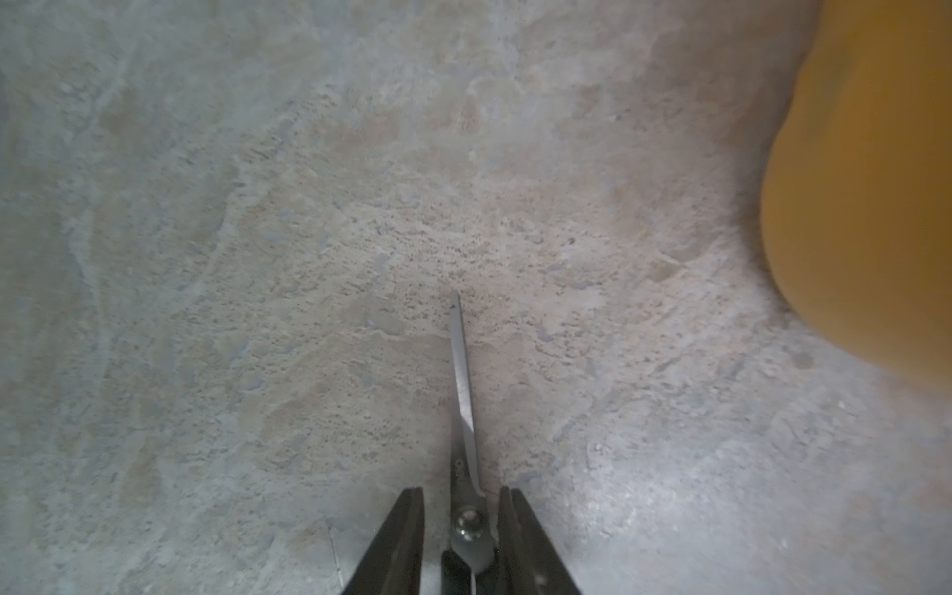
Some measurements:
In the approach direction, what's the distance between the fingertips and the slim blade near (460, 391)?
~0.5 in

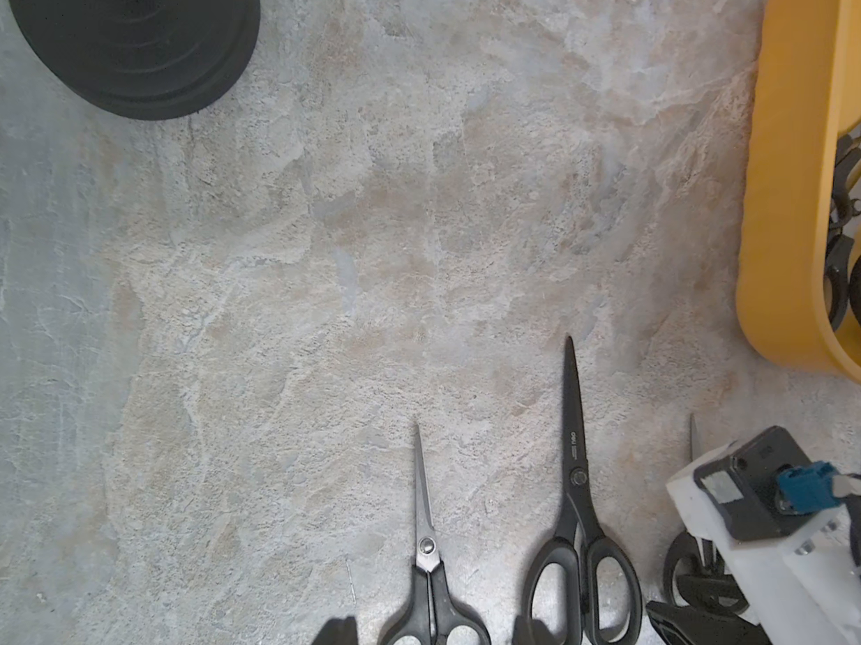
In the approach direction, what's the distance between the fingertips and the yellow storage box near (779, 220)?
~7.1 in

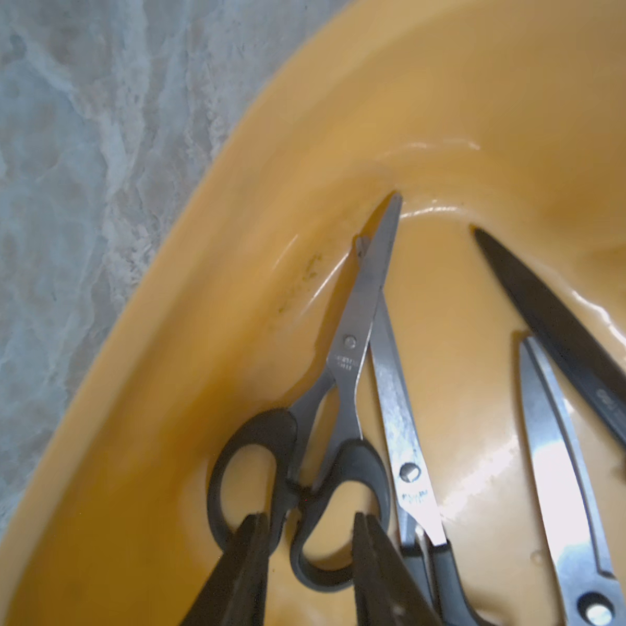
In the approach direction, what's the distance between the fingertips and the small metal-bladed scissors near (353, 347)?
~1.2 in

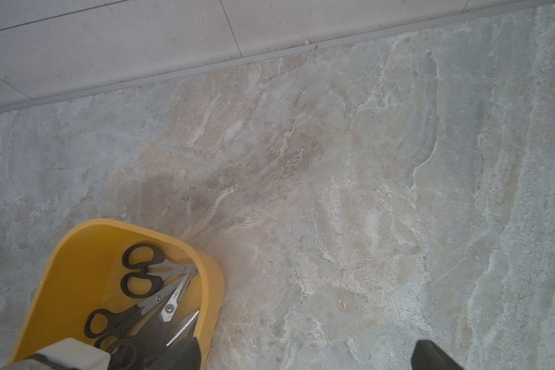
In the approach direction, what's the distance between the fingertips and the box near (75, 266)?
~5.0 in

